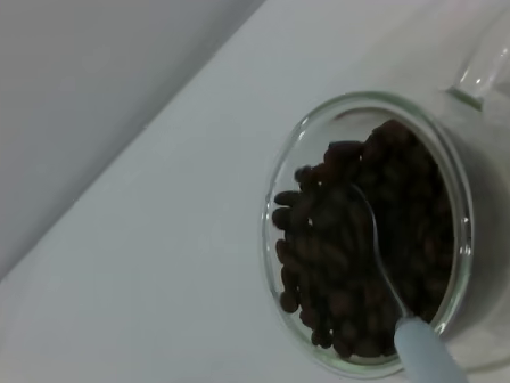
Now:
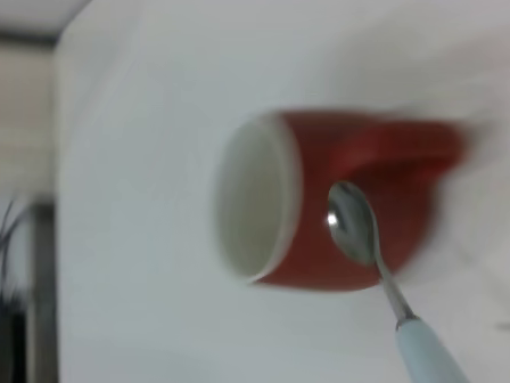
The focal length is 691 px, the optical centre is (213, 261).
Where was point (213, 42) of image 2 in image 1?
[67, 375]
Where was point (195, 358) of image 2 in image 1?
out of view
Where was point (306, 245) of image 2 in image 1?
out of view
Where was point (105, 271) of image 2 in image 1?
out of view
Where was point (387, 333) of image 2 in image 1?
out of view
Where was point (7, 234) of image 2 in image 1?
out of view
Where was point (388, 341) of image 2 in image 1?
out of view
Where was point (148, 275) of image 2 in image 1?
out of view
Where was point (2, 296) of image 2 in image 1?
out of view
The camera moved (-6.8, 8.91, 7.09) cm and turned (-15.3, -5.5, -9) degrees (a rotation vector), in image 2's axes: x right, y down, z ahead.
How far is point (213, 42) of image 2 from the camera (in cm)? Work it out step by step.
Match in image 1: (67, 375)
Lens distortion: small
Corrected for the turn = (67, 375) rotated by (15.3, 5.5, 9) degrees = (134, 171)
Disparity in y = 171 - 42 = 129 px
Pixels from centre = 171 - 261 = -90 px
Depth = (focal length * move down - pixels from centre * move ahead) / disparity = (691 * 8.91 - (-90) * 7.09) / 129 = (6156.81 - (-638.1)) / 129 = 6794.91 / 129 = 52.7 cm
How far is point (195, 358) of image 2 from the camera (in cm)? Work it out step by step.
Match in image 1: out of view, so can't triangulate
Depth ≈ 56.6 cm
